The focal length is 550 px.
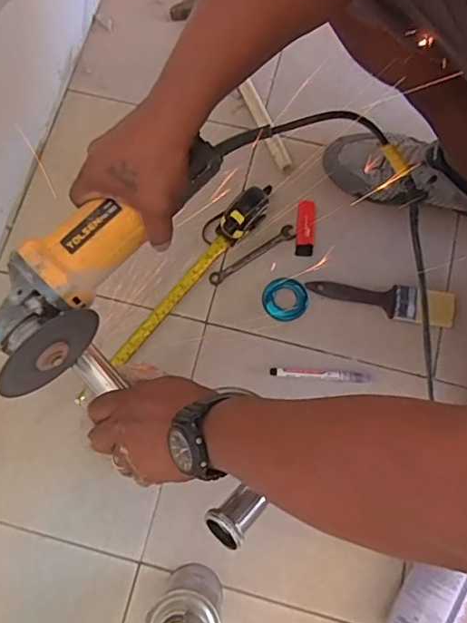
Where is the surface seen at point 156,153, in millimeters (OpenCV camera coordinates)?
(-61, -125, 430)

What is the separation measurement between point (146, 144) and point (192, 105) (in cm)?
4.9

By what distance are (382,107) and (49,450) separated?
0.669 metres

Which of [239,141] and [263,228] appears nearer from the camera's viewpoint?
[239,141]

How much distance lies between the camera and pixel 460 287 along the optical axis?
2.443 feet

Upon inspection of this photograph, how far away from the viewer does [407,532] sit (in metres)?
0.262

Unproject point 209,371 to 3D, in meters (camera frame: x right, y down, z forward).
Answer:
(-0.031, 0.077, 0.707)

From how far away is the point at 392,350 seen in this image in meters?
0.714

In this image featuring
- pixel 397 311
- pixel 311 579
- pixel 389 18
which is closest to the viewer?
pixel 389 18

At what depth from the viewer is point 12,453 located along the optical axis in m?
0.673

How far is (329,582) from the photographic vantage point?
643 mm

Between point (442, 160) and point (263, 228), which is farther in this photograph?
point (263, 228)

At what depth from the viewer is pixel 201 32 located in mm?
394

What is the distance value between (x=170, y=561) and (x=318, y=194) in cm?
51.7

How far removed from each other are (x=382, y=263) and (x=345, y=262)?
50 mm

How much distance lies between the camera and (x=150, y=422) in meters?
0.463

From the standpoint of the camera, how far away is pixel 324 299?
0.735 m

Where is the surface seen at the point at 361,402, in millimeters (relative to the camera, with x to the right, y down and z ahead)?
(76, 54, 330)

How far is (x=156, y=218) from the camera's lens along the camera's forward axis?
18.14 inches

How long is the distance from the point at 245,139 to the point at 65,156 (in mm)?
378

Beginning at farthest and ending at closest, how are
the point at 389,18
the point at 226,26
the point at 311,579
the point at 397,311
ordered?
1. the point at 397,311
2. the point at 311,579
3. the point at 389,18
4. the point at 226,26

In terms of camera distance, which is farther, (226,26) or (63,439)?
(63,439)

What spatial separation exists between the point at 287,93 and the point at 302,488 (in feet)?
2.103
